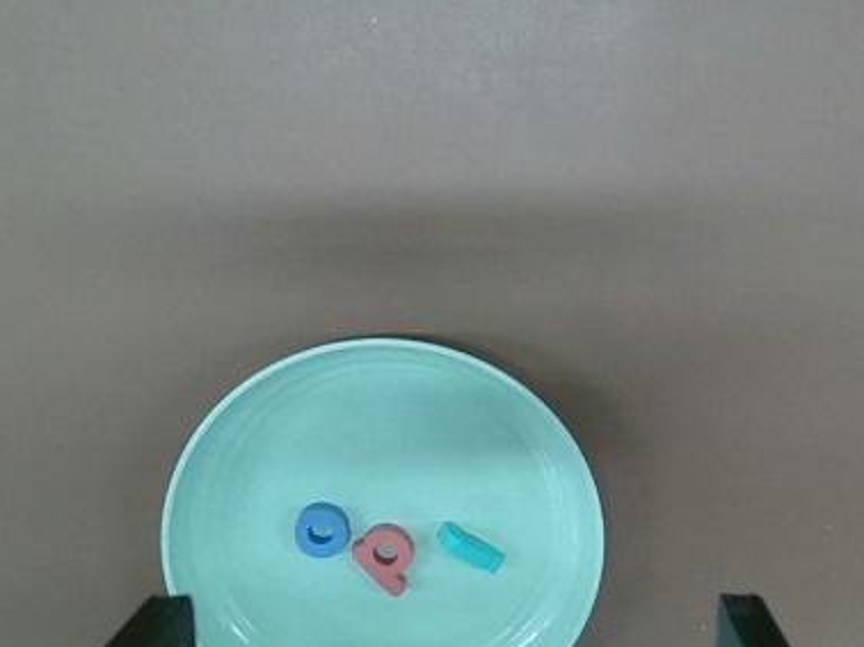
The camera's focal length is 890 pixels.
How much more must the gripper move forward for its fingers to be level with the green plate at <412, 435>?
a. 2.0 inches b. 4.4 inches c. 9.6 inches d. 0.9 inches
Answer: c. 9.6 inches
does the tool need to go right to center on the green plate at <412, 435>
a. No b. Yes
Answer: a. No
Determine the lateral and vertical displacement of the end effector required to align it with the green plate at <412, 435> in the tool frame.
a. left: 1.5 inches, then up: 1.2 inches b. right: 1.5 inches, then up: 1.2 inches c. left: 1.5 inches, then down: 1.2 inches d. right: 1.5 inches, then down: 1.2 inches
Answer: c. left: 1.5 inches, then down: 1.2 inches
